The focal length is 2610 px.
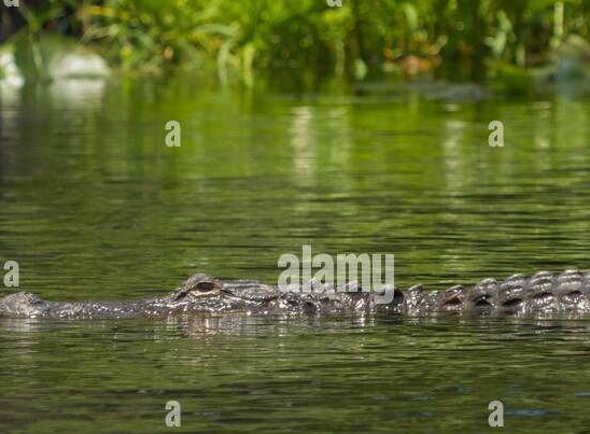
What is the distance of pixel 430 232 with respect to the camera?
10781mm

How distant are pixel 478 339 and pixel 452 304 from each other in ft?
1.50

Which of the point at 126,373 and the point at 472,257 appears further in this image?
the point at 472,257

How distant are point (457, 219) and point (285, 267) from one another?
5.85 ft

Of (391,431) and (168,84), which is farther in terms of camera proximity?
(168,84)

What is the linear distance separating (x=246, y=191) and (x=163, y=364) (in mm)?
4627

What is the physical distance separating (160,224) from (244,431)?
463cm

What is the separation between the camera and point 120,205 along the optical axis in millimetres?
11831

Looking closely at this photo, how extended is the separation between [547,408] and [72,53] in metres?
14.1

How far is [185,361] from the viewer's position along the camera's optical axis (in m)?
7.64

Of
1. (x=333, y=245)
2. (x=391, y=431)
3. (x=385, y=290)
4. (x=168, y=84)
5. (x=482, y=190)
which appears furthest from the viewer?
(x=168, y=84)

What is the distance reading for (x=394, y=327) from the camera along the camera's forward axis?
8.34 metres

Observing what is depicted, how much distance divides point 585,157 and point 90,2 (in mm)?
8740

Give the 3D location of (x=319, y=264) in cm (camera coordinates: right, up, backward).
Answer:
(9, -18, -968)

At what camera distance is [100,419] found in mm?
6680

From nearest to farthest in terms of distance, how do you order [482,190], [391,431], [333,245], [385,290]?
[391,431]
[385,290]
[333,245]
[482,190]

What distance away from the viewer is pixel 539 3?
62.8ft

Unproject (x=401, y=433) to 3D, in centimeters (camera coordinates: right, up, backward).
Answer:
(26, -54, -647)

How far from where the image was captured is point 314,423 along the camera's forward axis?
259 inches

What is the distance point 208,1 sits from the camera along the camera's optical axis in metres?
20.6

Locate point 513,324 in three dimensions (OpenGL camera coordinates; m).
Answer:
(0.70, -0.34, -8.30)

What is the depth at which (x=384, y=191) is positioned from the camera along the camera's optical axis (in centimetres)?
1214

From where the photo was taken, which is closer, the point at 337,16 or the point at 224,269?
the point at 224,269
